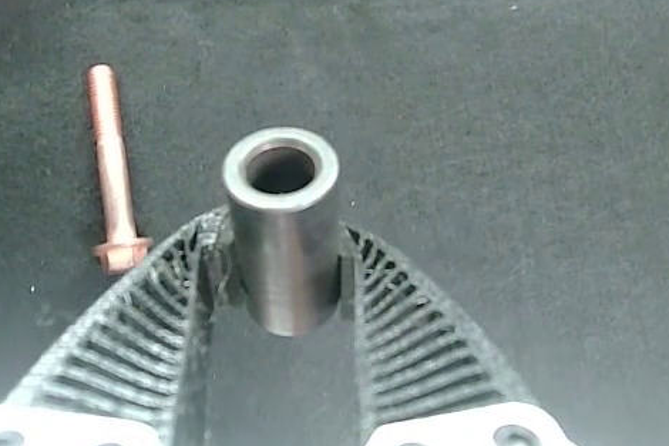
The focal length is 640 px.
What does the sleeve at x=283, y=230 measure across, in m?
0.018 m
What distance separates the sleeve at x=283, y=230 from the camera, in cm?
10.5 cm
